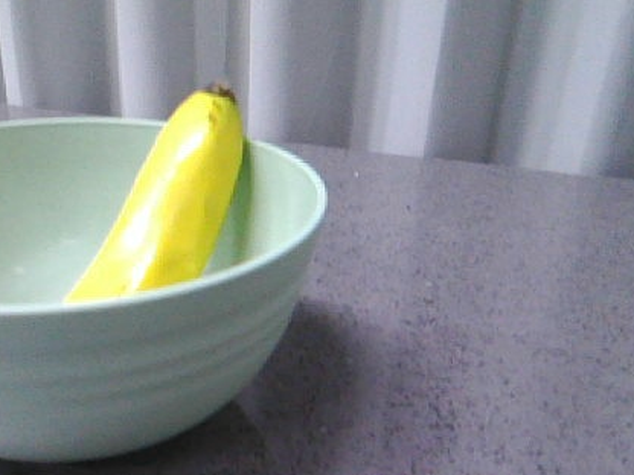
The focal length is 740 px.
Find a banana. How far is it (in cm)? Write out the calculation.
Location: (169, 197)
Edges: (133, 187), (218, 235)
Apparent size = √((218 − 133)² + (235 − 187)²) = 98 px
True size ≈ 4.1 cm
Distance from the camera = focal length × true size / apparent size = 740 × 4.1 / 98 = 31.0 cm
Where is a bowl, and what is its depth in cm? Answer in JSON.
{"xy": [48, 364], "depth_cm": 20.7}
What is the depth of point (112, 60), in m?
0.726
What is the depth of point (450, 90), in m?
0.615
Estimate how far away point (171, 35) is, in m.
0.693
